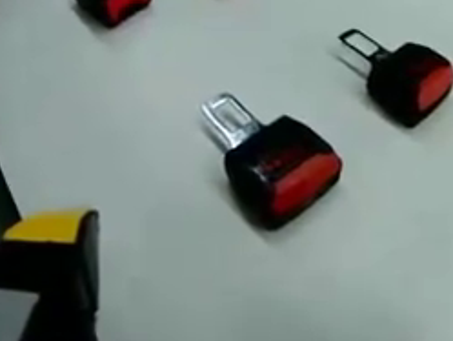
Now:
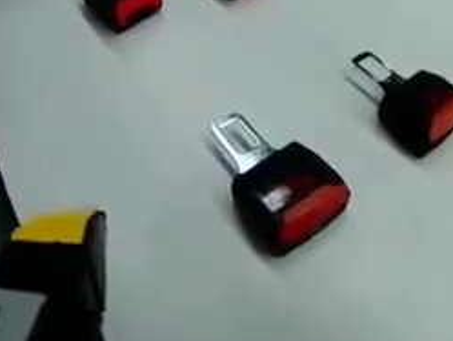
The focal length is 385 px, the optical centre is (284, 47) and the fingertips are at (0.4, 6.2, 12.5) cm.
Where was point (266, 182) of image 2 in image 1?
[258, 155]
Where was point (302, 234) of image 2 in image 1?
[296, 205]
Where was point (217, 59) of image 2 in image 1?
[206, 45]
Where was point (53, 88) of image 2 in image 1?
[49, 84]
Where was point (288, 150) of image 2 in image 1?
[278, 123]
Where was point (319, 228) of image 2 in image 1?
[313, 200]
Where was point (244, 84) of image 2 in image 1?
[233, 68]
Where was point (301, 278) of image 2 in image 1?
[297, 249]
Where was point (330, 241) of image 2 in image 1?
[324, 211]
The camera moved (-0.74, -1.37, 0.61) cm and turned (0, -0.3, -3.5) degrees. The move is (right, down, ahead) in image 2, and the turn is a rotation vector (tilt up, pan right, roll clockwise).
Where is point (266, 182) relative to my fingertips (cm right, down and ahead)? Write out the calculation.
In image 1: (258, 155)
Lens distortion: too large to triangulate
Depth by eye ≈ 18.5 cm
Right of the camera ≈ -0.9 cm
Down from the camera ≈ 6.8 cm
From the fingertips = (right, down, depth) - fingertips = (-0.9, 6.8, 18.5) - (0.4, 6.2, 12.5) = (-1.3, 0.6, 6.0) cm
Between the fingers? no
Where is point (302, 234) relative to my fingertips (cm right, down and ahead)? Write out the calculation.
In image 1: (296, 205)
Lens distortion: too large to triangulate
Depth by eye ≈ 17.7 cm
Right of the camera ≈ 0.9 cm
Down from the camera ≈ 9.3 cm
From the fingertips = (right, down, depth) - fingertips = (0.9, 9.3, 17.7) - (0.4, 6.2, 12.5) = (0.5, 3.1, 5.2) cm
Between the fingers? no
